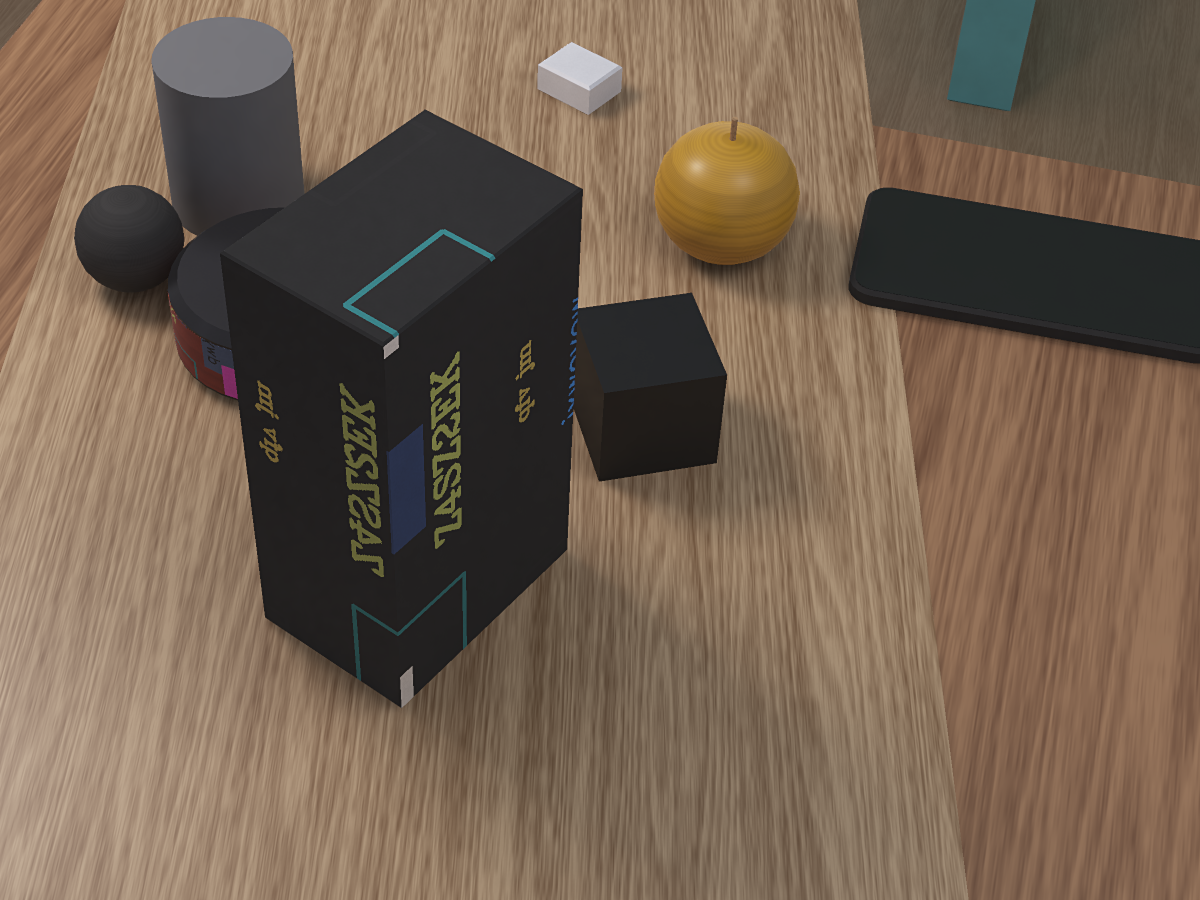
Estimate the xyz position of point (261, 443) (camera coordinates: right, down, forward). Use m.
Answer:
(-0.106, -0.002, 0.621)

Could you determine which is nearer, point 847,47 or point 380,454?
point 380,454

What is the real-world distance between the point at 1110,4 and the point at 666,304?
5.745 ft

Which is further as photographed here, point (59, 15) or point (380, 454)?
point (59, 15)

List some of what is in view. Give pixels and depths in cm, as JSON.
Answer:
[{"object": "box", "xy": [408, 397], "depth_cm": 57.2}]

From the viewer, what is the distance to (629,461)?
2.425ft

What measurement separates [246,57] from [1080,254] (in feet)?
1.157

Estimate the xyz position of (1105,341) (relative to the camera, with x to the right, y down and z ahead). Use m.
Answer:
(0.204, -0.044, 0.803)

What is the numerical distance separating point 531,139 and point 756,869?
1.258 ft

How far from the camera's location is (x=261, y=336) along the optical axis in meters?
0.585

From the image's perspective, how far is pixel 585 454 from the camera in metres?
0.753

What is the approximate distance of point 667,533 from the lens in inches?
28.59

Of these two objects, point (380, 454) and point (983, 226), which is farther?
point (983, 226)

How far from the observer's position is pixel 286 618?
68.0 centimetres

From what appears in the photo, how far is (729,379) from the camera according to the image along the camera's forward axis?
785 mm

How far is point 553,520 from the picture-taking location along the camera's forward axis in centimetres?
69.6

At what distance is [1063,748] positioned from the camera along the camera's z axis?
2.188 ft

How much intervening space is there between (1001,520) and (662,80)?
296 mm
